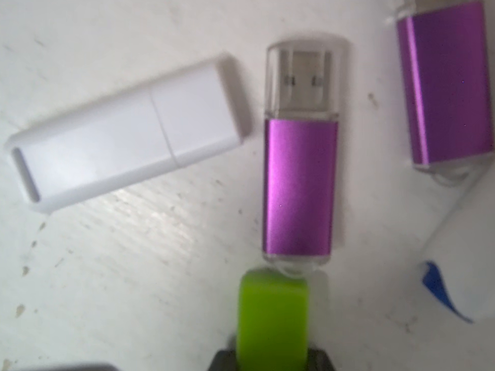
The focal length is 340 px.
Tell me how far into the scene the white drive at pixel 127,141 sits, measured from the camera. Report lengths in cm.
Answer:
Approximately 7.9 cm.
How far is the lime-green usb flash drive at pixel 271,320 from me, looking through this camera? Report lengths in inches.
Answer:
Approximately 3.3 in.
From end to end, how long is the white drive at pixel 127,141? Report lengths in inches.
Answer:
Approximately 2.2 in.
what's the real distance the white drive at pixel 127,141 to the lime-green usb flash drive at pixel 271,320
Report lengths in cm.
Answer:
Approximately 5.3 cm.
